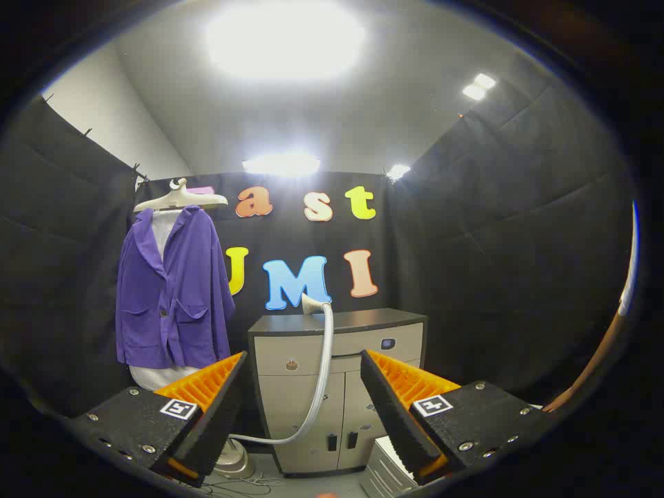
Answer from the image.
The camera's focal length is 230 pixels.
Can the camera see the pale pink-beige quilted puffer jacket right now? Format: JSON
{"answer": false}
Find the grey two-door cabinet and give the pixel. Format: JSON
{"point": [339, 387]}
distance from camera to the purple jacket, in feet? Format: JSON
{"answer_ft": 1.7}
